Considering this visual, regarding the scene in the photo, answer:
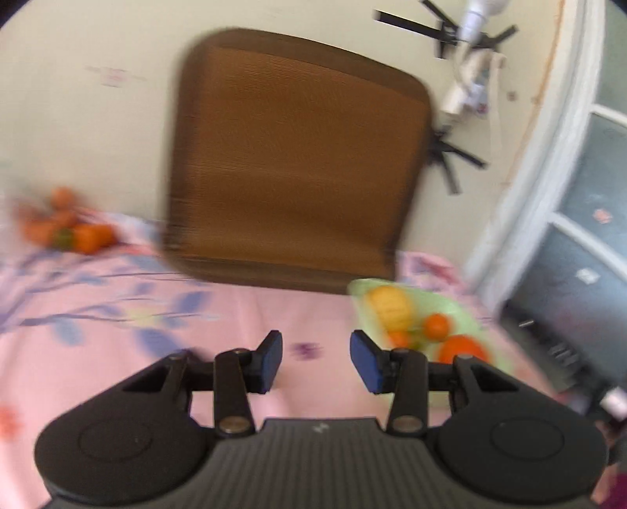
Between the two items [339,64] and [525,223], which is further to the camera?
[525,223]

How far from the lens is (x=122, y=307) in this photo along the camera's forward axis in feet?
0.764

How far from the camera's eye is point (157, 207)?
0.363 m

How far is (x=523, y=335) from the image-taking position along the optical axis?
50.1 centimetres

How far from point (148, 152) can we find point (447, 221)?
1.764ft

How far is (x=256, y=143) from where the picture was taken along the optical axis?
1.141 ft

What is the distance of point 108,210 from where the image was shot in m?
0.335

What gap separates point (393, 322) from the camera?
29.8 cm

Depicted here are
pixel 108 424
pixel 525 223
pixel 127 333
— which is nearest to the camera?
pixel 108 424

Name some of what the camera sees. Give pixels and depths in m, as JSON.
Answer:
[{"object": "pale green basket", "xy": [463, 309], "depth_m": 0.360}, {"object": "yellow fruit", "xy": [390, 307], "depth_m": 0.304}, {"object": "sheet", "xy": [118, 345], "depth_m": 0.195}]

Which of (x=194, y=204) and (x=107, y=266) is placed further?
(x=194, y=204)

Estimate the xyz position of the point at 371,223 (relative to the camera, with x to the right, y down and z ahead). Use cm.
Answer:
(8.1, -7.4, 45.9)

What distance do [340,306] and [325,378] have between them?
0.129 metres

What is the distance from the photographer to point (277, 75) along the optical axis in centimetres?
30.3

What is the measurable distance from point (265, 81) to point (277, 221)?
19.7 cm

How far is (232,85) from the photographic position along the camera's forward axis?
0.969 ft

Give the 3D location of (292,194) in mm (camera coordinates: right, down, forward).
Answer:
(-38, -105, 397)

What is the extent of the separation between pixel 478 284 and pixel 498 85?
44.9cm
